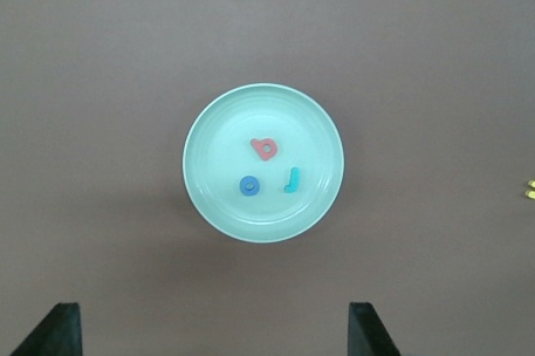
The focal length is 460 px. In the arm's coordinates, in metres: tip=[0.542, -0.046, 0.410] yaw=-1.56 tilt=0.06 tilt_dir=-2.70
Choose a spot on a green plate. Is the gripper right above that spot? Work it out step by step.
Green plate: pixel (219, 149)
Going straight down, the gripper lands at: (228, 144)
Gap right in the image ≈ -0.012 m
Gap up in the image ≈ -0.006 m
Image right, in the arm's axes = (cos(yaw), sin(yaw)) = (cos(-1.56), sin(-1.56)) = (0.011, -1.000)
Image up, in the arm's axes = (-sin(yaw), cos(yaw)) = (1.000, 0.011)
Move = gap right × image right + gap up × image up = -0.012 × (0.011, -1.000) + (-0.006) × (1.000, 0.011) = (-0.006, 0.012) m
Target = tip + move = (0.542, -0.046) + (-0.006, 0.012) = (0.536, -0.034) m
Distance to move = √((-0.006)² + 0.012²) = 0.013 m
Lined up (within 0.02 m)? 0.013 < 0.02, so yes
